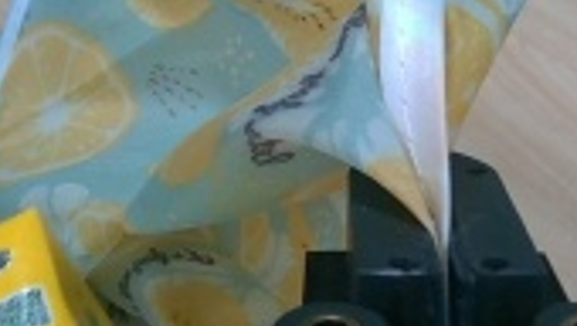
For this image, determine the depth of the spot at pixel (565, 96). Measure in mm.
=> 300 millimetres
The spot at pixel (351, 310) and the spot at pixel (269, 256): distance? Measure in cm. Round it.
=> 7 centimetres
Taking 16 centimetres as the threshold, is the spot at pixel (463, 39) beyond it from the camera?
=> nope
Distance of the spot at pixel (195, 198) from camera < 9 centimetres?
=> nope
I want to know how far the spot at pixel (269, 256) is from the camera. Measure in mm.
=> 145 millimetres
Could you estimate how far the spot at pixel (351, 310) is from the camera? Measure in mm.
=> 73 millimetres
